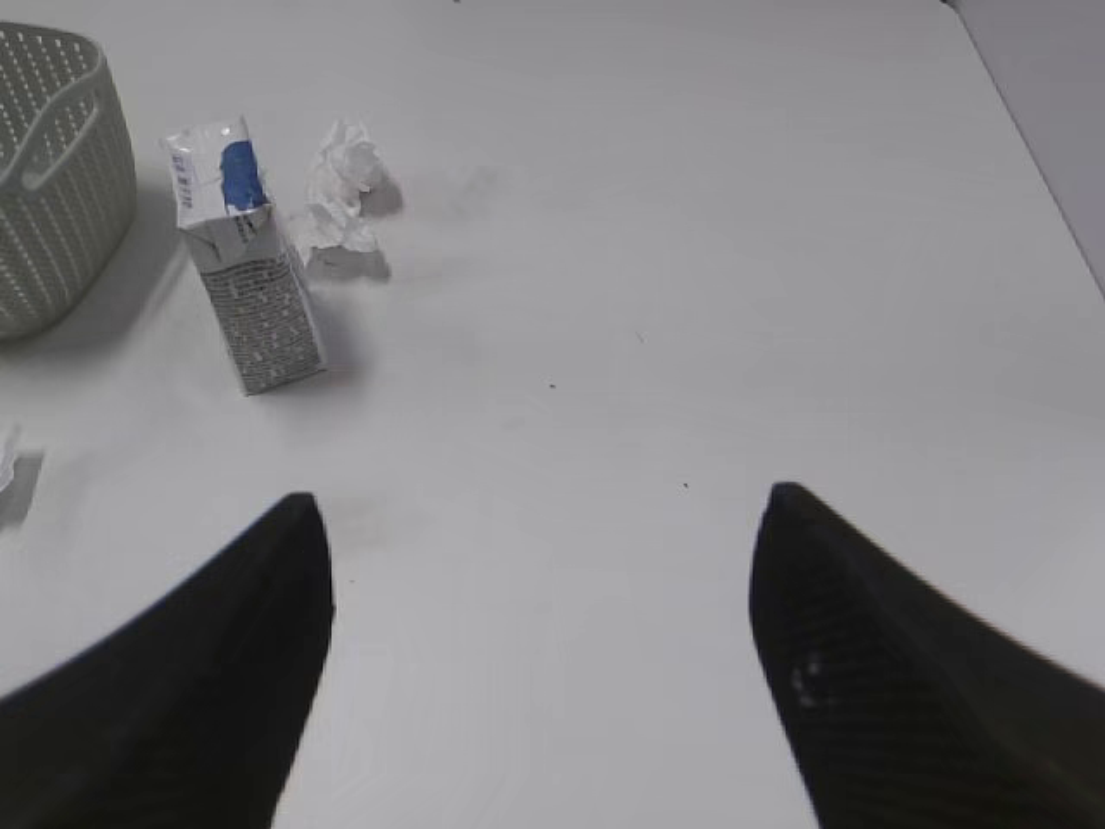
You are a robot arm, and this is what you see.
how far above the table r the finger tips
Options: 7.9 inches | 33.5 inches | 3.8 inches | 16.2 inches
7.9 inches
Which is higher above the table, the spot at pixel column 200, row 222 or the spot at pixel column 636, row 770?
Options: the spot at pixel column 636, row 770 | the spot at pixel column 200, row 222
the spot at pixel column 200, row 222
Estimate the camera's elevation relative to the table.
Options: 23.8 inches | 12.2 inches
12.2 inches
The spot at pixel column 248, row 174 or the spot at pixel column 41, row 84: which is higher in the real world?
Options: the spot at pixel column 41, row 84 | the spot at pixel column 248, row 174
the spot at pixel column 248, row 174
